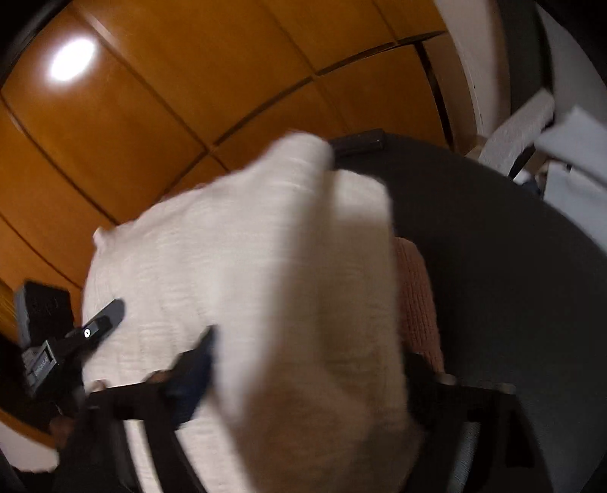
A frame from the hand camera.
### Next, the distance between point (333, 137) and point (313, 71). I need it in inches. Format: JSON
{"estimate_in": 9.4}

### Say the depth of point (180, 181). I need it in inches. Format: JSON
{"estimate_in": 25.6}

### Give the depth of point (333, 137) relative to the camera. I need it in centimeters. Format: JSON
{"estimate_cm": 67.4}

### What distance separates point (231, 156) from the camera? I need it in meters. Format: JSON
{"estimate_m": 0.656}

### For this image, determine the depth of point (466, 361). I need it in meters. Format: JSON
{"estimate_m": 0.203}

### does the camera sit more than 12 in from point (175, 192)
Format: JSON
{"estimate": true}

